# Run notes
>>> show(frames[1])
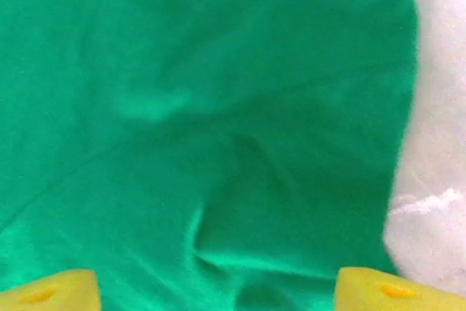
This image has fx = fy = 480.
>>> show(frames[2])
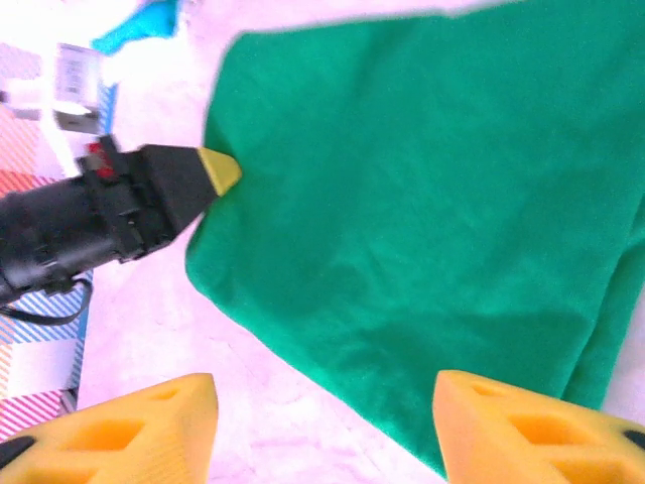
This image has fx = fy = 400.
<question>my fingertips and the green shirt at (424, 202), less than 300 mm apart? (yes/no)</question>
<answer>yes</answer>
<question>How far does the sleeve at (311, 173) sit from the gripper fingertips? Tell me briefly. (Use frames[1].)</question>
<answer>52 mm from the fingertips.</answer>
